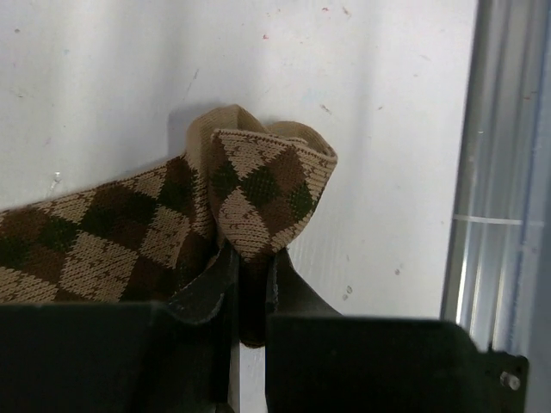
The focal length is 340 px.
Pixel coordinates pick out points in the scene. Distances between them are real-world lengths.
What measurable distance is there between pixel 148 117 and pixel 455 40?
0.703 ft

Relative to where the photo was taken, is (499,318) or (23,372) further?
(499,318)

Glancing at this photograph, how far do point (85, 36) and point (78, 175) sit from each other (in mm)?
58

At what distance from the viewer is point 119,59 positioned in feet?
0.476

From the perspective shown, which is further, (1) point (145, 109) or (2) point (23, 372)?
(1) point (145, 109)

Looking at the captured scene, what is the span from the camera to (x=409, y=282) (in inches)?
8.74

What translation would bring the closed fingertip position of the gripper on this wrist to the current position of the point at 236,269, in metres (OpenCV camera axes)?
(-0.006, 0.002, -0.041)

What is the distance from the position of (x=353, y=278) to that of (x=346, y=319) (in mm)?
176

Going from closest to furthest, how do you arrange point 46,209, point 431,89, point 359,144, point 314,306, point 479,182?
point 314,306 < point 46,209 < point 359,144 < point 431,89 < point 479,182

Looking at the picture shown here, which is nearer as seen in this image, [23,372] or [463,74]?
[23,372]

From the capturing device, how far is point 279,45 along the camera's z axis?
17.7 cm

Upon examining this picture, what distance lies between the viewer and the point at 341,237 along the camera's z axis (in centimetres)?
19.8

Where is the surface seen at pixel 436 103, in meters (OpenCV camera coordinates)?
(0.110, -0.071, 0.227)

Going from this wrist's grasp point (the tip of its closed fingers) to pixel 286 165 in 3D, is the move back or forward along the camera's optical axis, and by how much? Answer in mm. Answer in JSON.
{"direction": "back", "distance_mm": 27}

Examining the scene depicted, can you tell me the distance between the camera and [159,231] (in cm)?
14.6

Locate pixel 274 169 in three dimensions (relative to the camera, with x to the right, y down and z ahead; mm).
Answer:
(0, -14, 122)

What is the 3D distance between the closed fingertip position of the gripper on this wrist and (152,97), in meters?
0.084

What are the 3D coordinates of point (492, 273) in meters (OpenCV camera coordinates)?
(0.167, 0.049, 0.255)

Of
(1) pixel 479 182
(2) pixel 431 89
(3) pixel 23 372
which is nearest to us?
(3) pixel 23 372

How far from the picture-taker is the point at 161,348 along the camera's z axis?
0.107 feet

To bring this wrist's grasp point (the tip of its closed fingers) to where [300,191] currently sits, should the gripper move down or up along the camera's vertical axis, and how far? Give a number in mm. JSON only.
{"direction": "up", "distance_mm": 24}

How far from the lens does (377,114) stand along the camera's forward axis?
20.6 cm

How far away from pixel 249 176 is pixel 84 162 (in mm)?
74

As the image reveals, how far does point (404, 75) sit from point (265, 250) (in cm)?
16.1

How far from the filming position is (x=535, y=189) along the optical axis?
0.889 ft

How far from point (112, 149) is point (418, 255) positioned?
19.4cm

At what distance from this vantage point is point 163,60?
0.501 ft
